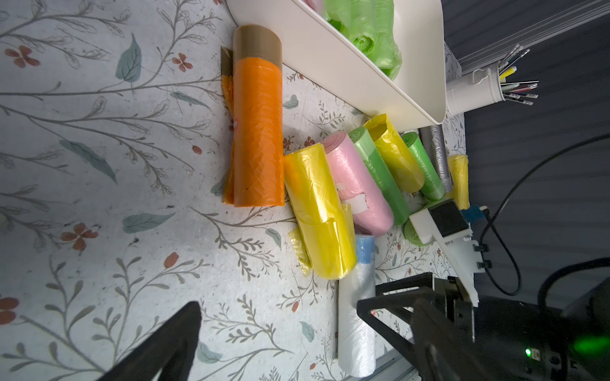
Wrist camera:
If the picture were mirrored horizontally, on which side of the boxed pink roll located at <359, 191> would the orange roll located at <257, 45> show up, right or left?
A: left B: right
B: right
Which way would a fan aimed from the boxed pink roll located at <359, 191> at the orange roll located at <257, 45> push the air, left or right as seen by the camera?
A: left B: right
A: left
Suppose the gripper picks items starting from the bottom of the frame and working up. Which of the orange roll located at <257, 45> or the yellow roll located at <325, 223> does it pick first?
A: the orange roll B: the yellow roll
B: the yellow roll
